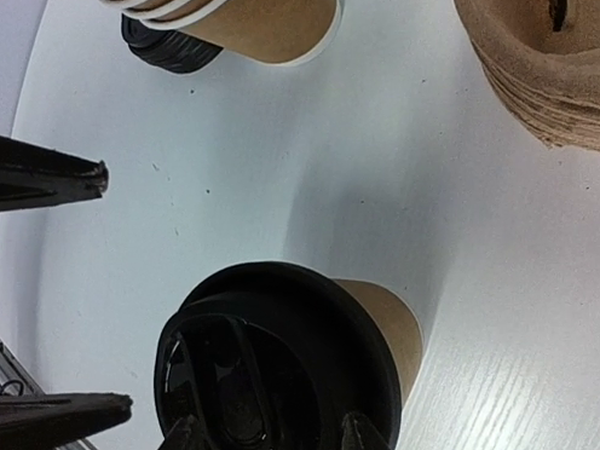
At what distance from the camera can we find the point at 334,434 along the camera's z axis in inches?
3.84

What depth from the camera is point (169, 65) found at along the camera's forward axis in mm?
266

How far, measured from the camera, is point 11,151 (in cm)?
7.7

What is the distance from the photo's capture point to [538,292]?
0.17 metres

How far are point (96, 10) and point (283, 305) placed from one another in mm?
399

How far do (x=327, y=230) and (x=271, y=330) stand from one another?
0.385 feet

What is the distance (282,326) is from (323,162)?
0.428ft

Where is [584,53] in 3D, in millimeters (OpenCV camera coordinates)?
(75, -44, 85)

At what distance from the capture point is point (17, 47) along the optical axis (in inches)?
16.50

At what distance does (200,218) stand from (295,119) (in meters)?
0.09

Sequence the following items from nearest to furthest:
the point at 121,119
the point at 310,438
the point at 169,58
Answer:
the point at 310,438 → the point at 169,58 → the point at 121,119

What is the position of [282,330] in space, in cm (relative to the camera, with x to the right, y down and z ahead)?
(-0.4, 2.8, 10.7)

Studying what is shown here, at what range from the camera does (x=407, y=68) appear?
0.20 m

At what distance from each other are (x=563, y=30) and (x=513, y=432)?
17.5 cm

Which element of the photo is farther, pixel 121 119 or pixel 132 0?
pixel 121 119

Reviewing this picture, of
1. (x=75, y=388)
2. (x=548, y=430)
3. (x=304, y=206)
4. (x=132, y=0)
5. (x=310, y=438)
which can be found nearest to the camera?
(x=310, y=438)

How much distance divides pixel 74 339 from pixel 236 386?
30.4 cm

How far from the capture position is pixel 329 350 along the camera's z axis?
4.16 inches

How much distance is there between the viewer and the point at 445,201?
19.0 centimetres

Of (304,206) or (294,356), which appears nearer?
(294,356)

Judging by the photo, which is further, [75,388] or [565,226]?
[75,388]

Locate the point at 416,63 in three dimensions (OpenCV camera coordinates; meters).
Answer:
(0.061, -0.082, 0.197)

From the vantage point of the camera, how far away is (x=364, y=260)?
20.9cm
